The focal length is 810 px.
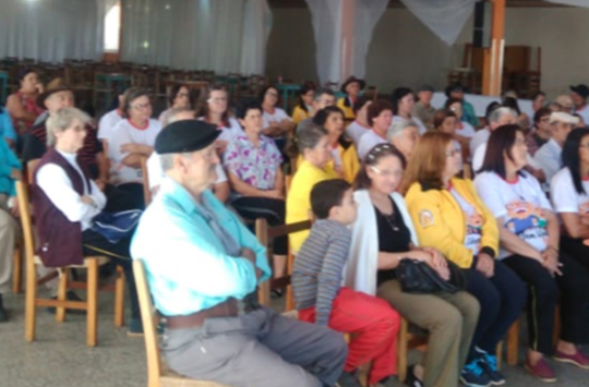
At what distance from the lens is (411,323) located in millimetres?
3111

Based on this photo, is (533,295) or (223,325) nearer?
(223,325)

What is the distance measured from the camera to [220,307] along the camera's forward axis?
2472 millimetres

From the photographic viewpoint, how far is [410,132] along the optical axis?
4.14 m

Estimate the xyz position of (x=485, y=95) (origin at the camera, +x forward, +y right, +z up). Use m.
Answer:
(10.95, 2.63, 1.35)

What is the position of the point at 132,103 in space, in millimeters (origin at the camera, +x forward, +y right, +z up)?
(5377, -1030, 585)

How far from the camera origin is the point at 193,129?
2475mm

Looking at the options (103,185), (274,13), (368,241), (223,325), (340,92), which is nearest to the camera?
(223,325)

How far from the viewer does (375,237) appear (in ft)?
10.1

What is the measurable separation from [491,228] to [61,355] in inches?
76.5

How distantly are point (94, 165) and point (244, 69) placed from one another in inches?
397

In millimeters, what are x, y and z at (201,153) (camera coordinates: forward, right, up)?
(2463, -273, 121)

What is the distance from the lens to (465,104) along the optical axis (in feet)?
28.1

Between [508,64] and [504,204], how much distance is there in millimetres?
12607

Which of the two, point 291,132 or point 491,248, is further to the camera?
point 291,132

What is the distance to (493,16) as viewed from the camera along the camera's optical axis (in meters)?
10.6

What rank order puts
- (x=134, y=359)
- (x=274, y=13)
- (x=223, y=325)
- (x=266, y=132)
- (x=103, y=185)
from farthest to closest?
(x=274, y=13), (x=266, y=132), (x=103, y=185), (x=134, y=359), (x=223, y=325)

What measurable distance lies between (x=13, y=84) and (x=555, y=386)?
12801 millimetres

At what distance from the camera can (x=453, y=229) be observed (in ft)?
11.2

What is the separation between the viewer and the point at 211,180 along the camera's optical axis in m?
2.55

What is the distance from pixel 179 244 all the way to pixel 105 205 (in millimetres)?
2110

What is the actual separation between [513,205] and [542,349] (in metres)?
0.66

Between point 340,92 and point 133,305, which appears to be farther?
point 340,92
